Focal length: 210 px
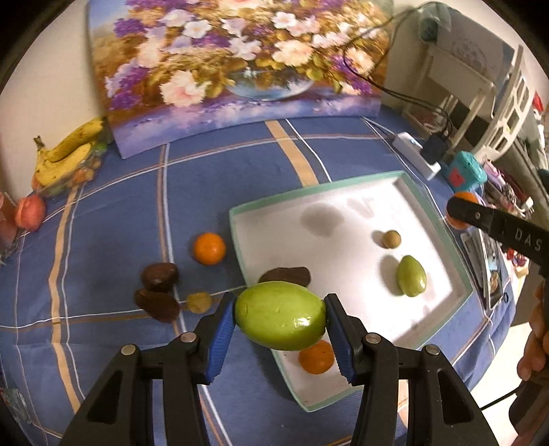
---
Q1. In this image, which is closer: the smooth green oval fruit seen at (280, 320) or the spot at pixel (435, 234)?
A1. The smooth green oval fruit seen at (280, 320)

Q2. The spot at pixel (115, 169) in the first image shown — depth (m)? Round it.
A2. Approx. 0.29 m

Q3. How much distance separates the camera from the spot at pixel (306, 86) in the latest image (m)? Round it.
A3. Approx. 0.33 m

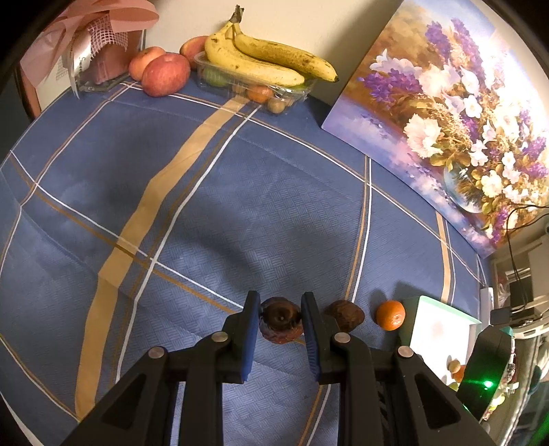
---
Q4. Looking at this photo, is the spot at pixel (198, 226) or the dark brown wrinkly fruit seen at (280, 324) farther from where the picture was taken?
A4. The spot at pixel (198, 226)

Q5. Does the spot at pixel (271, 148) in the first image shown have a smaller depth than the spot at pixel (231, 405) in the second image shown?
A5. No

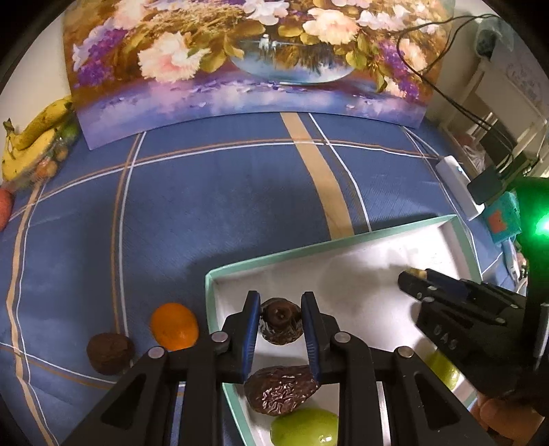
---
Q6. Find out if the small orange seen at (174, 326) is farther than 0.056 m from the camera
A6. Yes

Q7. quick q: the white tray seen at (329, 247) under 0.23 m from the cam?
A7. Yes

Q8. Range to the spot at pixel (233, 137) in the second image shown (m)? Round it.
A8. Approx. 0.24 m

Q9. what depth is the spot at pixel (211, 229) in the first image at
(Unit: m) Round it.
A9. Approx. 0.25 m

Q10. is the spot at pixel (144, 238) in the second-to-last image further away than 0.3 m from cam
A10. No

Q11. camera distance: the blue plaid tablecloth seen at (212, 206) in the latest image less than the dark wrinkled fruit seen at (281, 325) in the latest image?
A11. No

